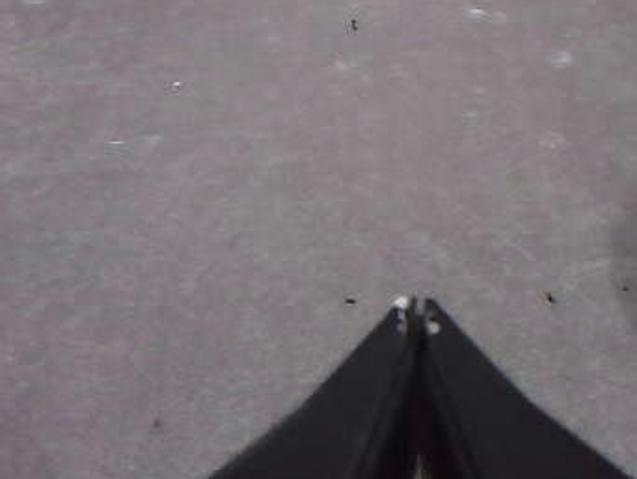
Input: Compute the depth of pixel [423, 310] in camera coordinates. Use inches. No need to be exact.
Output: ~5in
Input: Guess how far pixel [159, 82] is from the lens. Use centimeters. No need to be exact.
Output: ~46cm
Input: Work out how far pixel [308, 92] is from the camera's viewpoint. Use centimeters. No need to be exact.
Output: ~44cm
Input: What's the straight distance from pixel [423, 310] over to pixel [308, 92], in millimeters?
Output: ~326mm
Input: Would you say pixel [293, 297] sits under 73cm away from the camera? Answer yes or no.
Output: Yes
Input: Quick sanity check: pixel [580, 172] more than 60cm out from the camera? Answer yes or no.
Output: No
